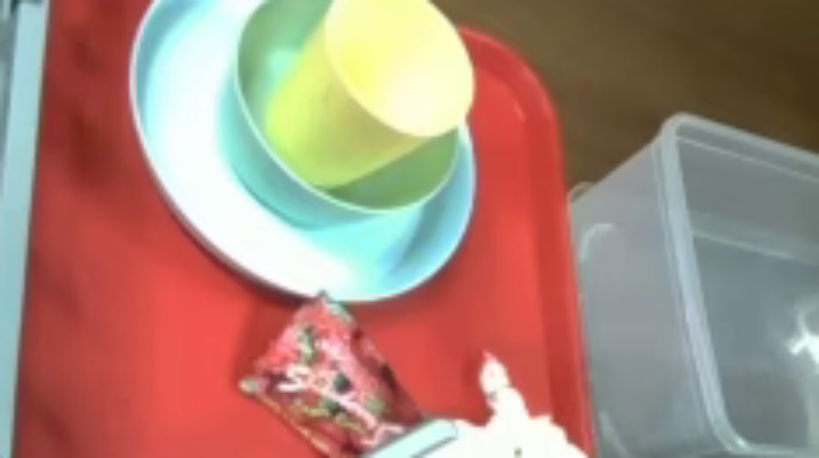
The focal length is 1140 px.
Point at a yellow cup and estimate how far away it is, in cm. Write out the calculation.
Pixel: (376, 92)
Opposite edges: (263, 130), (452, 30)
Apparent size = sqrt((452 - 263)^2 + (130 - 30)^2) = 214 px
Physical size: about 9.6 cm
Distance from the camera = focal length * physical size / apparent size = 1140 * 9.6 / 214 = 51.1 cm
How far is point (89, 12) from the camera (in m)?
0.511
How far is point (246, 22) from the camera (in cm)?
50.8
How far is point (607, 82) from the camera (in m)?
0.735
